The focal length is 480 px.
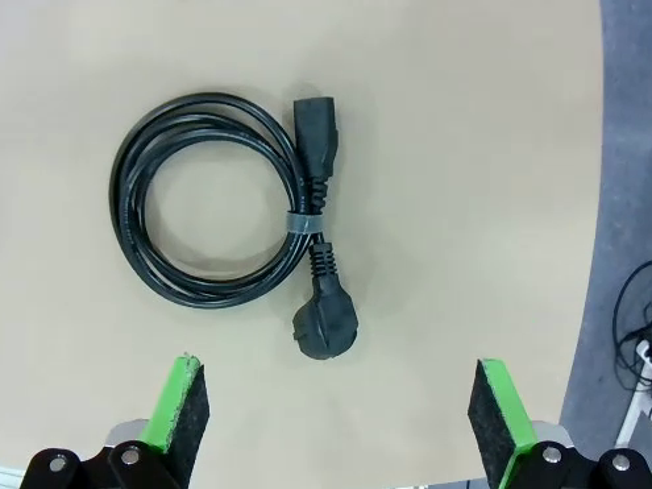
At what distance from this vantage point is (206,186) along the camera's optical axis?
0.28m

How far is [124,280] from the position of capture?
0.30 m

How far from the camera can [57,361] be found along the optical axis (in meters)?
0.31

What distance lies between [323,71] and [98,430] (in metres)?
0.31

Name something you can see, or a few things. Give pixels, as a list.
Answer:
- plug cable [223,219]

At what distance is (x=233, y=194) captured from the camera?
11.18 inches

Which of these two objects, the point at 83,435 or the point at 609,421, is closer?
the point at 83,435

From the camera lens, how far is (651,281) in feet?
4.16

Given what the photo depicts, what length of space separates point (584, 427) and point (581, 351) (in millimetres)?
338

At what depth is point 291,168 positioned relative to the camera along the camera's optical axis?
0.26 metres

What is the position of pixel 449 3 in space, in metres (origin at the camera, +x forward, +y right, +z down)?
(0.255, 0.074, -0.144)

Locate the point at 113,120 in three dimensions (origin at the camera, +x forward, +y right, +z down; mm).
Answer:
(268, -130, -76)

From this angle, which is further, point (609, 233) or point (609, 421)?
point (609, 421)

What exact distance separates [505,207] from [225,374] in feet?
0.71

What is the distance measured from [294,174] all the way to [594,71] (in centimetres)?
20.8

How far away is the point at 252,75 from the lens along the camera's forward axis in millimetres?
265

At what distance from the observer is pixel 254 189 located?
28.3cm
